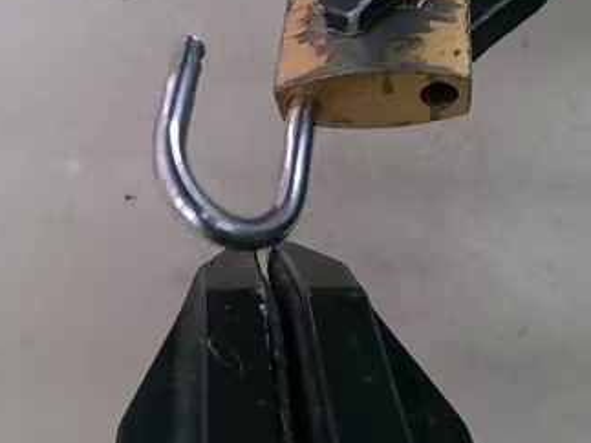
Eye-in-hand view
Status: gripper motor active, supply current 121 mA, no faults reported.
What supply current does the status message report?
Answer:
The reported supply current is 121 mA.
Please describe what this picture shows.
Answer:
The picture shows an open padlock with a worn, brass-coloured body and a shiny metal shackle, positioned above the dark fingers of a gripper against a plain pale surface.
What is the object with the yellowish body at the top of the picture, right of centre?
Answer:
It is a padlock.
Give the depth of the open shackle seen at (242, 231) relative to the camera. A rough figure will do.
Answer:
In this image, the depth of the open shackle seen at (242, 231) is roughly 9 cm.
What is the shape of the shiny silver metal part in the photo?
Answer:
A U-shaped curve
